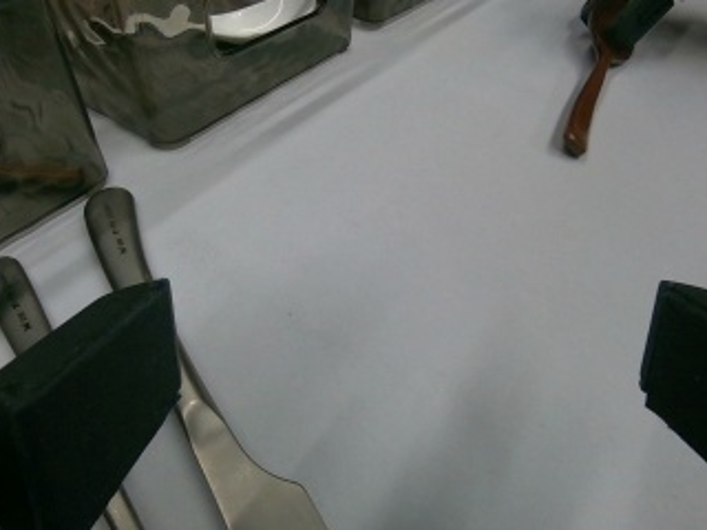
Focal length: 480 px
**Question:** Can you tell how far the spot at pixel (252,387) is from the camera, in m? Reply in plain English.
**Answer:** The spot at pixel (252,387) lies at roughly 0.150 metres from the camera.

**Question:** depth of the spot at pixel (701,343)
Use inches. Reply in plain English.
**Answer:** The estimated depth of the spot at pixel (701,343) from the camera is 2.8 inches.

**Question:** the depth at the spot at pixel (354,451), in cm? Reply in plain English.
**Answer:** From where the picture was taken, the spot at pixel (354,451) is about 13.9 centimetres away.

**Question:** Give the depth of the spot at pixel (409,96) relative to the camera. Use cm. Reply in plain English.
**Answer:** From the viewpoint of this photo, the spot at pixel (409,96) is 27.0 centimetres away.

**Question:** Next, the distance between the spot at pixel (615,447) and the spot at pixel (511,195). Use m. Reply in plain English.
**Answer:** The segment joining the spot at pixel (615,447) and the spot at pixel (511,195) has a length of 0.117 metres.

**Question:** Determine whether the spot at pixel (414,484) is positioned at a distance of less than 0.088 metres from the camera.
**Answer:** no

